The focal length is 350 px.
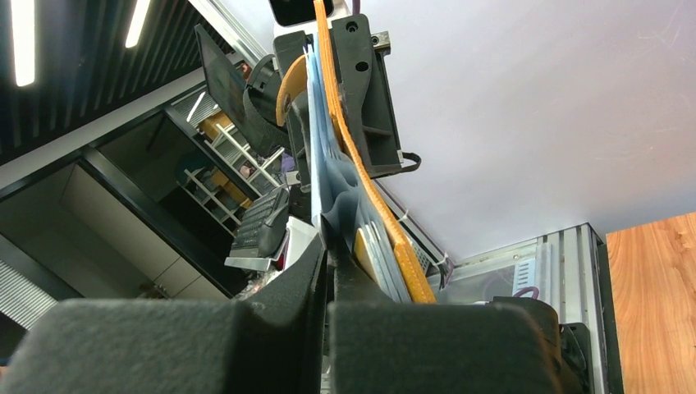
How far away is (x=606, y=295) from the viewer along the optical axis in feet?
1.67

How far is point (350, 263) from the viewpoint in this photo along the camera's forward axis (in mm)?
108

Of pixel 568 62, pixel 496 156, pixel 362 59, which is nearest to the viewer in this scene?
pixel 362 59

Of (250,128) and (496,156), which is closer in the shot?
(496,156)

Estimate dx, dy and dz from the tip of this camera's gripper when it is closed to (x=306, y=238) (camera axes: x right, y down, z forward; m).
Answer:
(-0.037, 0.029, 0.248)

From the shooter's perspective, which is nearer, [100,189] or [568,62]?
[568,62]

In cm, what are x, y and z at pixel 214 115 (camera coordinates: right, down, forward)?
(-161.5, -98.8, 437.0)

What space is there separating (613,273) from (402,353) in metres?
0.63

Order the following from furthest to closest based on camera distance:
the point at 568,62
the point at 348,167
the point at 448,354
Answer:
the point at 568,62 → the point at 348,167 → the point at 448,354

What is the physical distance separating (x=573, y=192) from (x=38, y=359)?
2.301 ft

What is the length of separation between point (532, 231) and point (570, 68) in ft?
1.02

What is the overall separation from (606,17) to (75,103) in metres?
4.27

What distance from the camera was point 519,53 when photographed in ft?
1.67

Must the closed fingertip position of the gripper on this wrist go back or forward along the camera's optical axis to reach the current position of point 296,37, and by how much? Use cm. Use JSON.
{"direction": "forward", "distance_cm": 6.7}

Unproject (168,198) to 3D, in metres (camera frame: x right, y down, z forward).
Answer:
(-2.184, 0.040, 4.362)

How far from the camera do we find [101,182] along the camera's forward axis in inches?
148.54

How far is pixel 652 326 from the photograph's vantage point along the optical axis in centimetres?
42.6

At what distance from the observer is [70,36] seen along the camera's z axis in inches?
110.68

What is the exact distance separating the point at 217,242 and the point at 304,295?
472.4 centimetres

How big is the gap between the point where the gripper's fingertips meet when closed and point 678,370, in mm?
462

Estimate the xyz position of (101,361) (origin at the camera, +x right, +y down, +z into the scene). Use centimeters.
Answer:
(-2.1, 1.5, 3.1)

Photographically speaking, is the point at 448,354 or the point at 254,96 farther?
the point at 254,96

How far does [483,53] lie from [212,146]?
4261 mm

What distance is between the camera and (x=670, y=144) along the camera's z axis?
49.0 centimetres

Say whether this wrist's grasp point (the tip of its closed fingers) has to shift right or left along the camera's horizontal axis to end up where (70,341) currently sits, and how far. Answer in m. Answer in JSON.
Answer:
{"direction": "left", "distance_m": 0.019}

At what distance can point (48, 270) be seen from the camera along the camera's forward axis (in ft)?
10.79

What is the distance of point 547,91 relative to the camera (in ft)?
1.71
